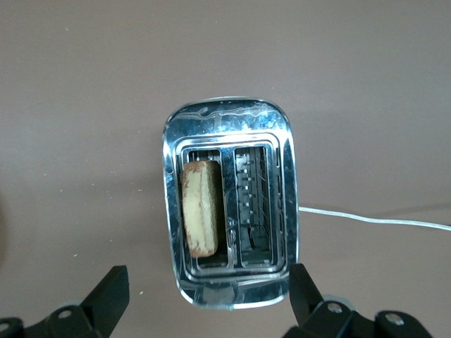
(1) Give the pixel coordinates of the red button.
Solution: Red button not visible.
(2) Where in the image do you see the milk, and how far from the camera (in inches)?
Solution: No milk in this image.
(3) Find the toast. Give the pixel, then the depth in inches.
Solution: (202, 208), 10.9 in
